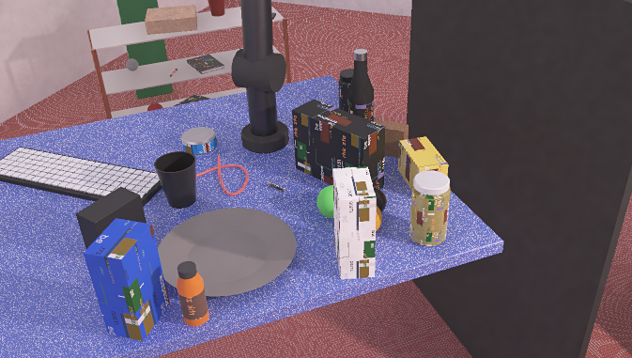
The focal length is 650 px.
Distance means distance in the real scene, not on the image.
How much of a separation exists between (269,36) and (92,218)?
557mm

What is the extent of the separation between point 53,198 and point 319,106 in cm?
62.0

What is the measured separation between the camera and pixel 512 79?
5.069 feet

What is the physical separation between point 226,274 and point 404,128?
0.554 meters

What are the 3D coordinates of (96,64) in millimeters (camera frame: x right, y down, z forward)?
(-933, -486, 2764)

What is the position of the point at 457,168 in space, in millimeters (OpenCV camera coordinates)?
(410, -30, 1881)

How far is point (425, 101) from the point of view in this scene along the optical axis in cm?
197.1

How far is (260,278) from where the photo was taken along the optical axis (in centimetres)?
115.3

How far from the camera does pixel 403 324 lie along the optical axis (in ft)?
7.198

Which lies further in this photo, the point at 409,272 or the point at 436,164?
the point at 436,164

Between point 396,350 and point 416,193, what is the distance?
3.489 feet

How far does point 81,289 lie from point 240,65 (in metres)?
0.601

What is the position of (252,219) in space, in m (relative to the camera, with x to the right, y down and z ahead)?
(-0.129, 0.081, 1.305)

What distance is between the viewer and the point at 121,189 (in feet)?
4.146

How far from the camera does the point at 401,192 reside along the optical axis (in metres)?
1.391

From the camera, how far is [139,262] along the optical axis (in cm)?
101.1

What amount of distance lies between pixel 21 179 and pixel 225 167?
0.462 meters

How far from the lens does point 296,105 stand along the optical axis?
1760mm

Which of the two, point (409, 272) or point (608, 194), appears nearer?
point (409, 272)

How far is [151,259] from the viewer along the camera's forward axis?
1.047m
